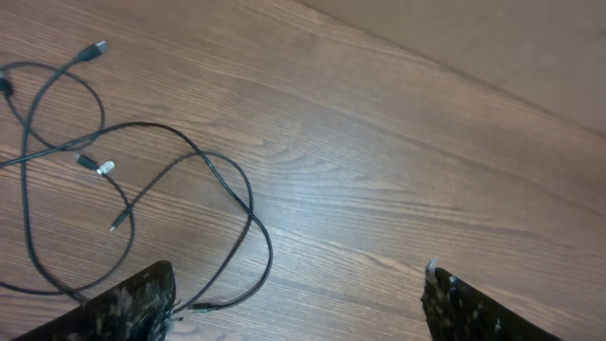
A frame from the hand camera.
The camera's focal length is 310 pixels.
Can you tell how far pixel [286, 42] is from the camera?
=> 20.4 in.
At what distance from the camera does pixel [291, 262] appear?
=> 18.4 in.
What depth does the camera see pixel [177, 27] at?
=> 18.9 in.
Quick one: depth of pixel [85, 21]?
=> 17.7 in.
